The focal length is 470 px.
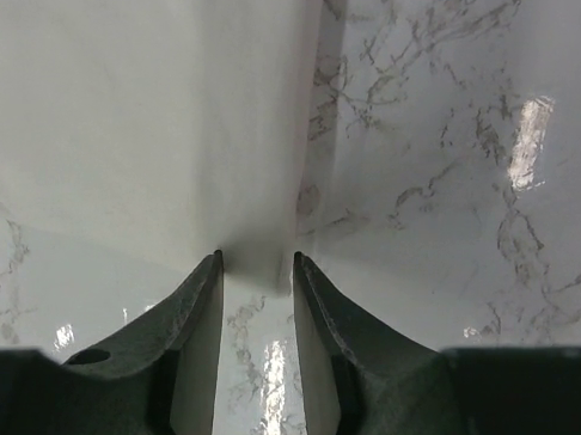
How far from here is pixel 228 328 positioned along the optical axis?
0.19 metres

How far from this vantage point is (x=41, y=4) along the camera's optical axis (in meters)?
0.15

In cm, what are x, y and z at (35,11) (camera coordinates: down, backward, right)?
(-6.9, -14.8, -8.5)

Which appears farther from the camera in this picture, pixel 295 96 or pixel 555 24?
pixel 295 96

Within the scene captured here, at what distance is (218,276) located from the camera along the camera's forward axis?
0.13m

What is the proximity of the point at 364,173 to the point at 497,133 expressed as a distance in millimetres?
39

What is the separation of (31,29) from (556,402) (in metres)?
0.18

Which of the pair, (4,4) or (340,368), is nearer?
(340,368)

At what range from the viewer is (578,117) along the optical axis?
121 millimetres

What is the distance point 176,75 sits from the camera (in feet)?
0.47

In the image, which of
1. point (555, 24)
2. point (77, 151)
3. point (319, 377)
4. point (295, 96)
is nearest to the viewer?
point (319, 377)

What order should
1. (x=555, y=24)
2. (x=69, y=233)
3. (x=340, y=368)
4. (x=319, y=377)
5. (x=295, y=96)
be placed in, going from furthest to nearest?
1. (x=69, y=233)
2. (x=295, y=96)
3. (x=555, y=24)
4. (x=319, y=377)
5. (x=340, y=368)

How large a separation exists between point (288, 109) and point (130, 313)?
0.12 metres

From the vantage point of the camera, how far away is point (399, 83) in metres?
0.13

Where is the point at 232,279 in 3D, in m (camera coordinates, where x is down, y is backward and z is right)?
(0.023, -0.176, -0.022)

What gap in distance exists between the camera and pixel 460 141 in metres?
0.13

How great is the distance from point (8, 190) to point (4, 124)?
2.8 cm

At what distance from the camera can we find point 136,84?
0.15m

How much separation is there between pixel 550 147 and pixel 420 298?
0.06 meters

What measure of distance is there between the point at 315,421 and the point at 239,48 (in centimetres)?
10.1

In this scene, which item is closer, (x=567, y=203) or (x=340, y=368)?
(x=340, y=368)

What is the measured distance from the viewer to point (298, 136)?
0.14 m

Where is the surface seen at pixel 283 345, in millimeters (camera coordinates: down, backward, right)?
(49, -182, -3)
